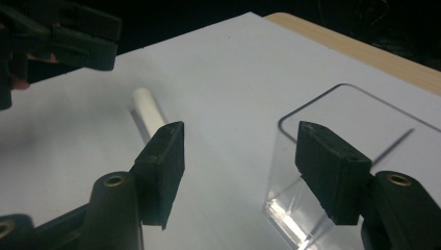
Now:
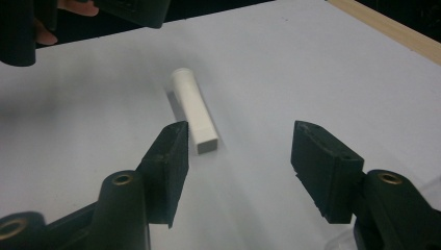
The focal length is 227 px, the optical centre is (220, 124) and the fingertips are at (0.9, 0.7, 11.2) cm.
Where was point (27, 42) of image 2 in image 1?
[5, 90]
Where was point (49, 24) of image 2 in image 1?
[21, 75]
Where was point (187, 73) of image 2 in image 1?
[145, 91]
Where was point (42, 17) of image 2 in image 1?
[15, 70]
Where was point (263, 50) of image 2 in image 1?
[211, 65]
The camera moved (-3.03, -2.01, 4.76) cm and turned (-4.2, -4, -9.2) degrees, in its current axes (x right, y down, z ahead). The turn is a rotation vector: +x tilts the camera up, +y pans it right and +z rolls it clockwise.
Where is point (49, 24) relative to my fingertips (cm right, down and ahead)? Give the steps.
Same point in image 1: (21, 75)
Lens distortion: small
Corrected for the turn = (21, 75) rotated by (4.2, 4, 9.2) degrees = (54, 31)
Shift in y = 31 − 24 = 7 px, too small to triangulate
Depth by eye ≈ 17.0 cm
Right of the camera = (x − centre x) × depth / focal length = (49 − 220) × 17.0 / 227 = -12.8 cm
Down from the camera = (y − centre y) × depth / focal length = (24 − 124) × 17.0 / 227 = -7.5 cm
From the fingertips = (right, down, depth) − fingertips = (-12.8, -7.5, 17.0) − (0.9, 0.7, 11.2) = (-13.7, -8.2, 5.8) cm
Would closing now pinch that exact spot? no
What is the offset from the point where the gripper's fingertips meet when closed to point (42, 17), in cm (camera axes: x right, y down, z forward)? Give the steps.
Same point in image 1: (15, 70)
Lens distortion: small
Corrected for the turn = (15, 70) rotated by (4.2, 4, 9.2) degrees = (49, 26)
Shift in y = 26 − 17 = 9 px, too small to triangulate
Depth by eye ≈ 16.7 cm
Right of the camera ≈ -13.2 cm
Down from the camera ≈ -8.0 cm
From the fingertips = (right, down, depth) − fingertips = (-13.2, -8.0, 16.7) − (0.9, 0.7, 11.2) = (-14.1, -8.7, 5.5) cm
Would closing now pinch that exact spot? no
